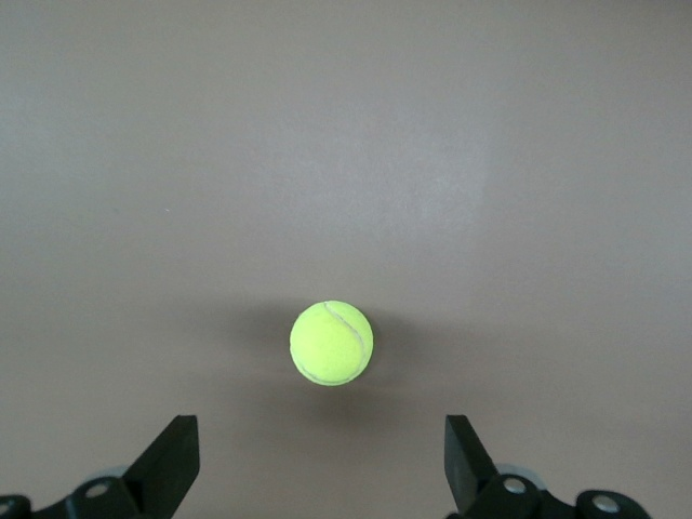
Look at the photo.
Can you tell how far the point at (410,500) is from the camera? I need it in inches. Answer: 14.7 in
How far away from the viewer does the point at (596,125) sit? I need it in inches. Answer: 13.8 in
How much is the distance from the point at (410,500) to the point at (207,160)? I need it in inches. Answer: 13.8 in
How far does the point at (207,160) lie from the point of view of this shot? I need it in inches. Answer: 14.3 in
How far into the scene is the point at (315,194), counting from the camera? I need it in inches. Answer: 14.2 in
